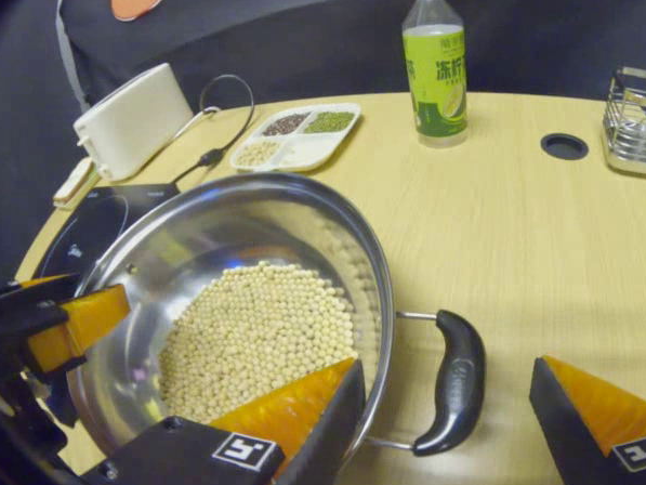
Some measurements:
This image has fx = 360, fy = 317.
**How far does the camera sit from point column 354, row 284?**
0.24 metres

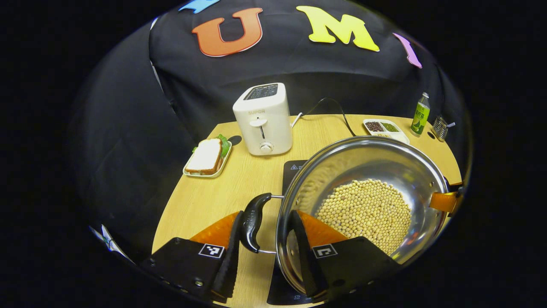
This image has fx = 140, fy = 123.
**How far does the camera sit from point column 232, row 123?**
0.56 metres

